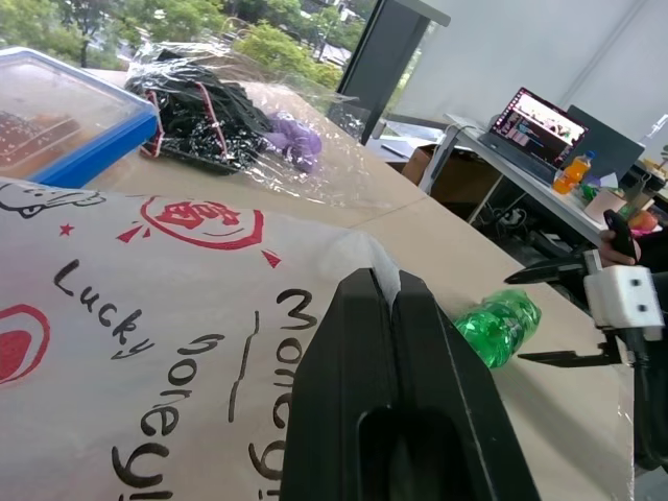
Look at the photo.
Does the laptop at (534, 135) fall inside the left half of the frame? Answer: no
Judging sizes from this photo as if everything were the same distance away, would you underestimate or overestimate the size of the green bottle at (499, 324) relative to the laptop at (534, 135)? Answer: overestimate
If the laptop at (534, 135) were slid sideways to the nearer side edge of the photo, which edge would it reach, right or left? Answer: right
